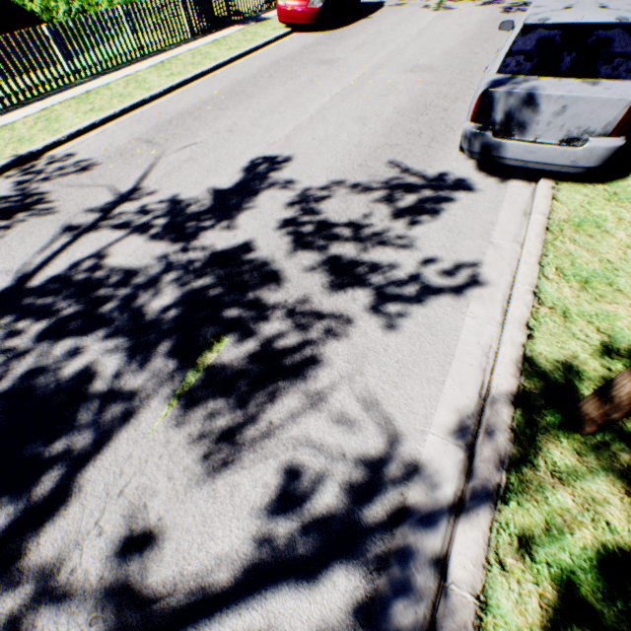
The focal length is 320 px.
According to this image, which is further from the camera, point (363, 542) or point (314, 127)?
point (314, 127)

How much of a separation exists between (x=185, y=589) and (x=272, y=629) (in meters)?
0.60

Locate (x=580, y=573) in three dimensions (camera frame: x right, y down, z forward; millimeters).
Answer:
(1554, 1514, 1853)

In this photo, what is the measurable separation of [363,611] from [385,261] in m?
3.10

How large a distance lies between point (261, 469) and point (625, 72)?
18.8ft

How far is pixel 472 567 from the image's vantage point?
6.24 ft

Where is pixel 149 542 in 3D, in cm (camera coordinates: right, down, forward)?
(-115, 157, 219)

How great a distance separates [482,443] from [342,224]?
119 inches

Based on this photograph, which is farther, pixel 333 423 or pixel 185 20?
pixel 185 20

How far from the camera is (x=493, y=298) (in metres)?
3.31

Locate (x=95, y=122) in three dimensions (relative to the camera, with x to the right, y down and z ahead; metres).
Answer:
(-4.92, -4.30, 7.04)

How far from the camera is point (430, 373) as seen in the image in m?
2.83

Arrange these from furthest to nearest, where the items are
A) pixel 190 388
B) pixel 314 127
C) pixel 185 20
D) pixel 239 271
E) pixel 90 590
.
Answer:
pixel 185 20, pixel 314 127, pixel 239 271, pixel 190 388, pixel 90 590

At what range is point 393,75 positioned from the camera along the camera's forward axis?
25.7 ft

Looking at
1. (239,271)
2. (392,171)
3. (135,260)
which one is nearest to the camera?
(239,271)

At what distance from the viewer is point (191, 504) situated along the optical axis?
2.31 meters

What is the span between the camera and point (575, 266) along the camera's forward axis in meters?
3.34

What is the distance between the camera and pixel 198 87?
8406mm

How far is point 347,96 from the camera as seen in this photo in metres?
7.18

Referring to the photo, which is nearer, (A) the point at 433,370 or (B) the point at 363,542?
(B) the point at 363,542

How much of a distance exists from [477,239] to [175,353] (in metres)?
3.73

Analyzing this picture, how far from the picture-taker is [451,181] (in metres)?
4.72

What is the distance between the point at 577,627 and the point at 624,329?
7.71ft
